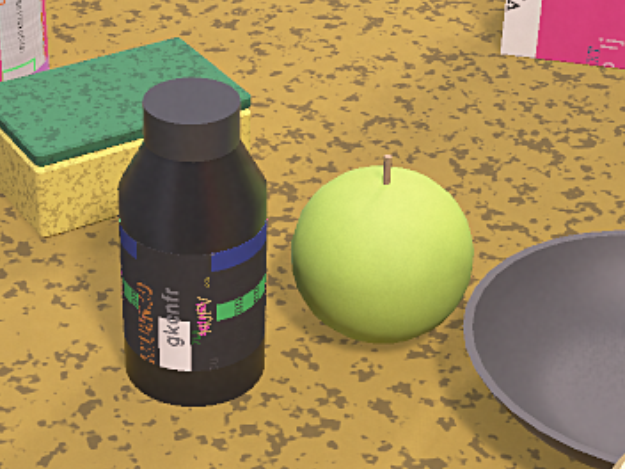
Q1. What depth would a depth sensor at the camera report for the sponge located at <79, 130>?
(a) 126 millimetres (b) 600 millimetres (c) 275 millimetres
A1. b

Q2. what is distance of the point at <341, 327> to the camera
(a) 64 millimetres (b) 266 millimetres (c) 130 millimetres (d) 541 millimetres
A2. d

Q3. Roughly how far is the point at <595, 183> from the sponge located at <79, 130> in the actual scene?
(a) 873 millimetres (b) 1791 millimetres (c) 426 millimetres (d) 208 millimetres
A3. d

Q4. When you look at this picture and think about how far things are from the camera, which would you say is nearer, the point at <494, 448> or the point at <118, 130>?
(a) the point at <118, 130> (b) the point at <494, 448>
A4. b

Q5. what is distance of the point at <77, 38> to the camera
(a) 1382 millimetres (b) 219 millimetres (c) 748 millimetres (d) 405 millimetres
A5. c

